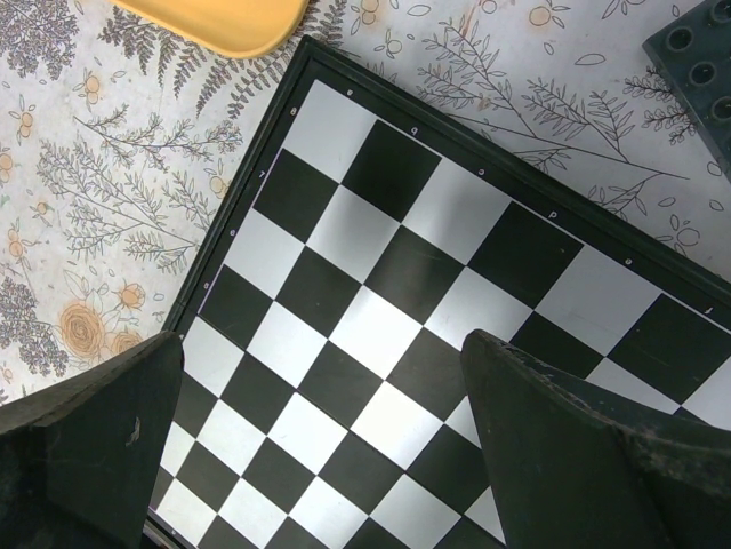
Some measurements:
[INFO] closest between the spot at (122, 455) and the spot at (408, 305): the spot at (122, 455)
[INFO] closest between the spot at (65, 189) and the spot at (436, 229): the spot at (436, 229)
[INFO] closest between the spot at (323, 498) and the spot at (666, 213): the spot at (666, 213)
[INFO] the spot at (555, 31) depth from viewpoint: 0.22m
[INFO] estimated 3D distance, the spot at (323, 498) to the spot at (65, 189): 0.26m
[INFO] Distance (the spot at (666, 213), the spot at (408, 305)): 0.12m
